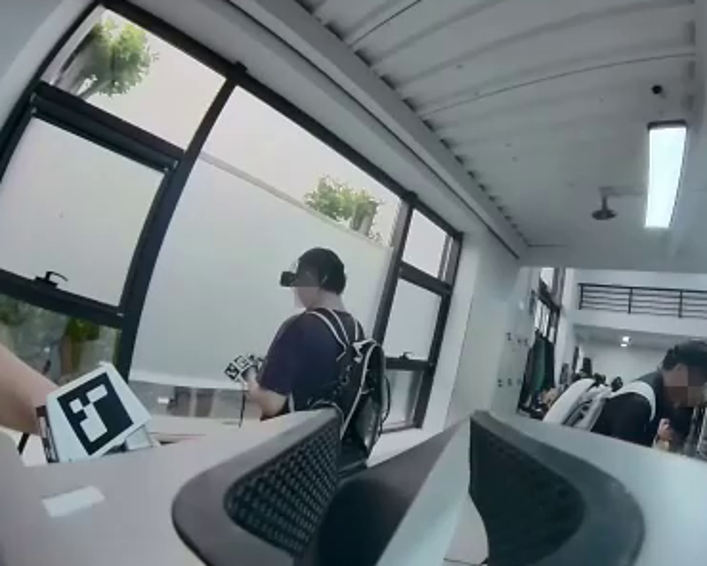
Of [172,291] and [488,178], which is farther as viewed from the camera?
[488,178]

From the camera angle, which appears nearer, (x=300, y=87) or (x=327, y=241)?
(x=300, y=87)

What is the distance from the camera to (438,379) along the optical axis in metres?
2.774

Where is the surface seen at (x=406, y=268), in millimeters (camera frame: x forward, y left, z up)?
(2529, -465, 128)

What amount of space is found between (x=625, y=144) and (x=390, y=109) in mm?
1644

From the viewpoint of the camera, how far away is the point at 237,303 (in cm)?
172.3

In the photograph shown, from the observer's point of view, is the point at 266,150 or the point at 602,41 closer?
the point at 602,41

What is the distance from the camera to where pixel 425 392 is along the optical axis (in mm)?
2820

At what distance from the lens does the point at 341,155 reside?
6.705 ft

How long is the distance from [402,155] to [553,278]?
13.418 ft

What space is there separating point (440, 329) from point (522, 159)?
5.954ft

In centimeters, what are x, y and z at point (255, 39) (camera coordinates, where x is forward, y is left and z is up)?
(123.4, 56.6, 126.1)

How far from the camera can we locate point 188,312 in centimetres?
154.6

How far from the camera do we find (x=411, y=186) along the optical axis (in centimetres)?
240.0

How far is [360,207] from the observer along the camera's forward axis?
7.332 ft

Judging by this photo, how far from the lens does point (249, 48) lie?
130.6 cm

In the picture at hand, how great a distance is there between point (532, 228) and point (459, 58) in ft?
7.804

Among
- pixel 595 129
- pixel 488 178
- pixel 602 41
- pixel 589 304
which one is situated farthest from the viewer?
pixel 589 304

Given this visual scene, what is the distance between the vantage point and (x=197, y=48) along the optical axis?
4.311 feet

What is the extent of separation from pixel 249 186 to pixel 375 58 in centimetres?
110.1

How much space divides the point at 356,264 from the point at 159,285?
52.98 inches

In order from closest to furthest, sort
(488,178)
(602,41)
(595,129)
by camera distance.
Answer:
1. (602,41)
2. (595,129)
3. (488,178)

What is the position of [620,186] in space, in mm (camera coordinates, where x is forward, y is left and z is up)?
(1674, -2146, 793)
